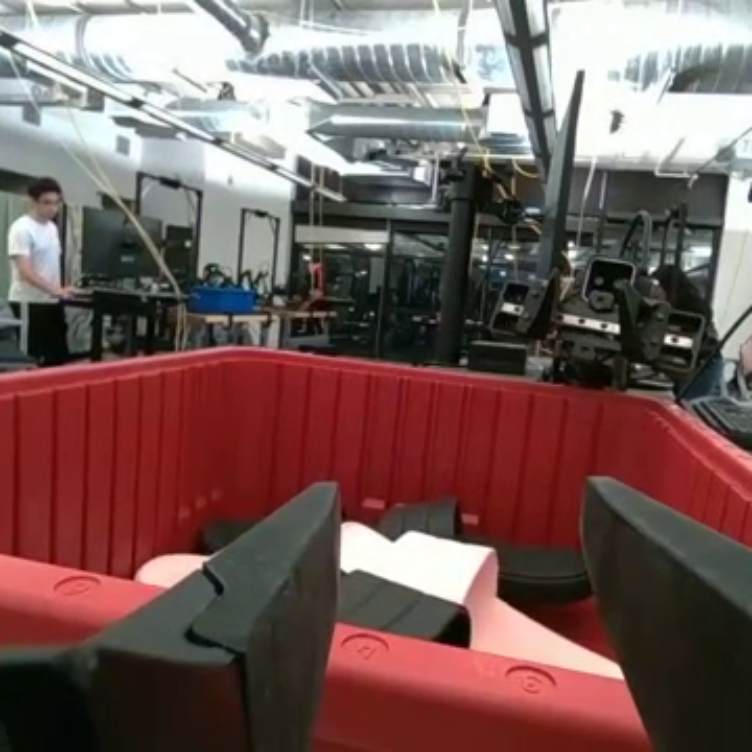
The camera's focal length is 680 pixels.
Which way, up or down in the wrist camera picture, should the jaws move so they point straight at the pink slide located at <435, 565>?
Down
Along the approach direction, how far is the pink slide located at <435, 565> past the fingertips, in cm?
31.3 centimeters
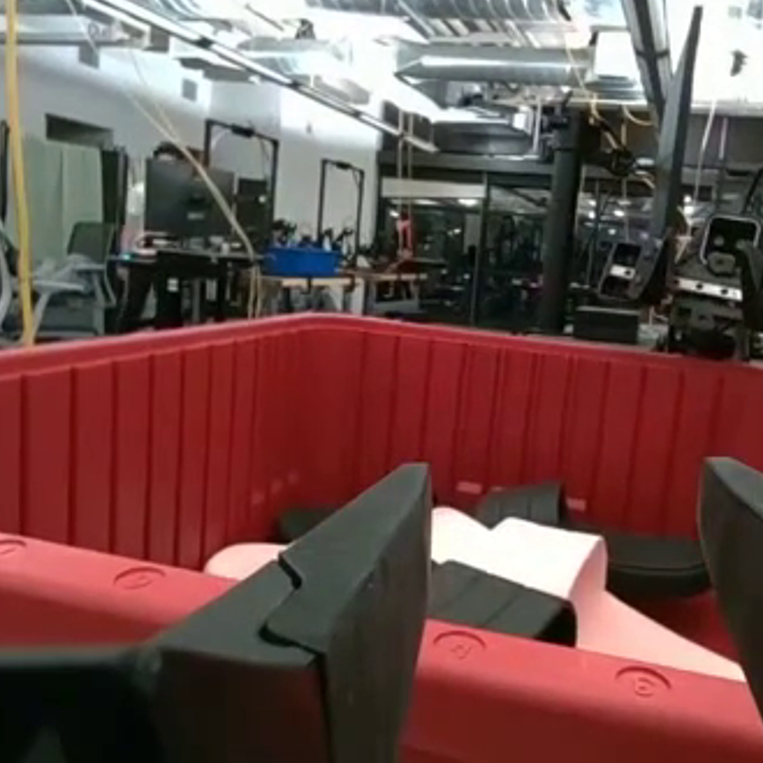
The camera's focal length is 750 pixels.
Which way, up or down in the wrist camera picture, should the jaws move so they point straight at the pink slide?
Down
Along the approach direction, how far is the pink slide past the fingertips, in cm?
31.2 centimeters
